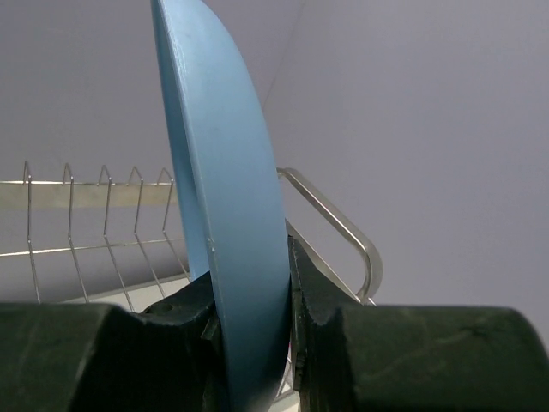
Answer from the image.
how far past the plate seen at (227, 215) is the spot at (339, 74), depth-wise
0.454 m
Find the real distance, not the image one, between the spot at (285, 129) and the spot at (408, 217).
0.279 m
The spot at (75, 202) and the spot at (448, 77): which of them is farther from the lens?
the spot at (448, 77)
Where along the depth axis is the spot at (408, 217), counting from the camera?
0.466 m
